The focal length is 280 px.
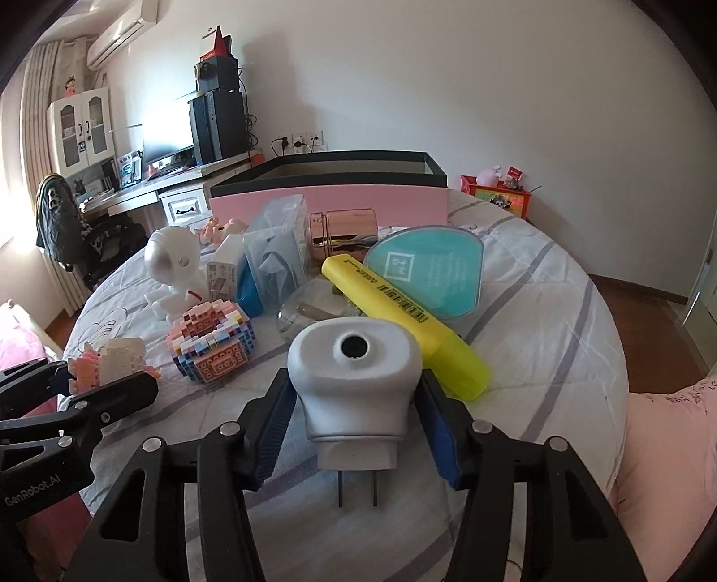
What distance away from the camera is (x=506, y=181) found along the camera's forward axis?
44.76 inches

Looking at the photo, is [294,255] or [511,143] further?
[511,143]

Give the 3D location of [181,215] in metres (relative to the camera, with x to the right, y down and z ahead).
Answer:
(-0.797, -0.423, 1.052)

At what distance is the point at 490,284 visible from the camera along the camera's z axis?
189 millimetres

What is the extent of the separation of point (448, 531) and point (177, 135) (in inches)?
73.85

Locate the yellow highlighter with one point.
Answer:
(403,320)

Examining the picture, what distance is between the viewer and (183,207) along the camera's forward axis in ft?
3.36

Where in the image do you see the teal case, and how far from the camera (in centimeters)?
(430, 273), 14.4 centimeters

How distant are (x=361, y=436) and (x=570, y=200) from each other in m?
1.79

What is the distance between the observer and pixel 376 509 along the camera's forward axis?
0.263 feet

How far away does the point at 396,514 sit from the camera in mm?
78

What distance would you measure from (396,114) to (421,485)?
4.818 feet

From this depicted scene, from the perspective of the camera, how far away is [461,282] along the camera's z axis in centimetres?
13.7

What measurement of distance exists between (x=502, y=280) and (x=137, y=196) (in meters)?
1.56

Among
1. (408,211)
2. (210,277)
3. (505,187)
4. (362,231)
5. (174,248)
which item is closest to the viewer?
(174,248)

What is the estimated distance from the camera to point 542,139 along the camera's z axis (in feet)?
3.31

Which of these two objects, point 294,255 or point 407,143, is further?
point 407,143

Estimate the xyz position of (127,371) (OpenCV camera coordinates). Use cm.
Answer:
(-11.4, 3.3, 10.2)

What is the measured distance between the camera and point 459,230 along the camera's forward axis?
5.61 inches
